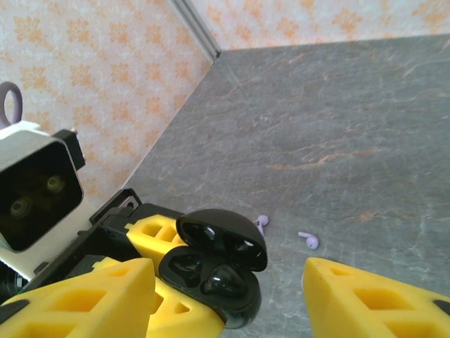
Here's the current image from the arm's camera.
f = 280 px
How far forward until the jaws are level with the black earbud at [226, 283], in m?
0.012

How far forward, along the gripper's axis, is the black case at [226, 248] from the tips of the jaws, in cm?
2.8

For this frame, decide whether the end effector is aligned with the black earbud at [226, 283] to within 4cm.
yep

